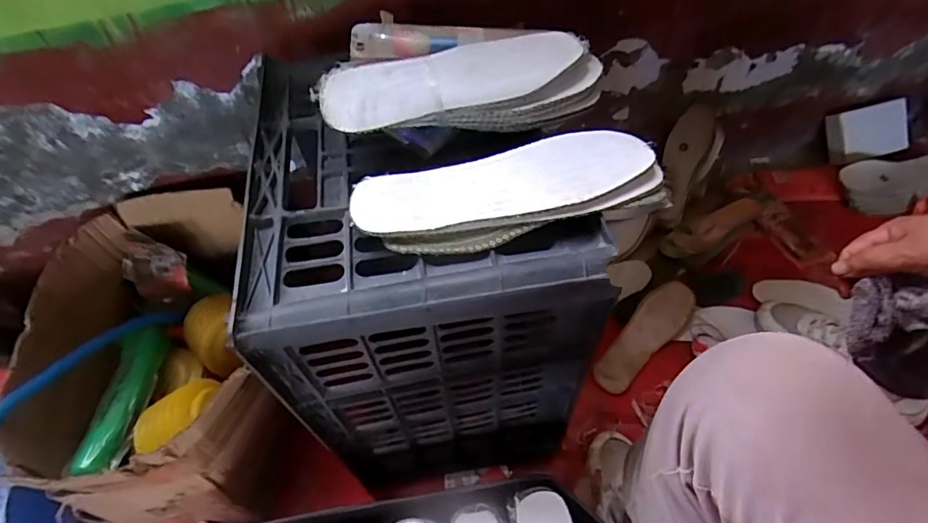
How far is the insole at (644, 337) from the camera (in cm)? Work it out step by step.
Edge pixels: (687, 285), (602, 389)
Real span ≈ 21.7 cm
Apparent span = √((687 - 602)² + (389 - 285)²) = 134 px
Focal length ≈ 500 px
Depth = focal length × real span / apparent span = 500 × 21.7 / 134 = 81.0 cm
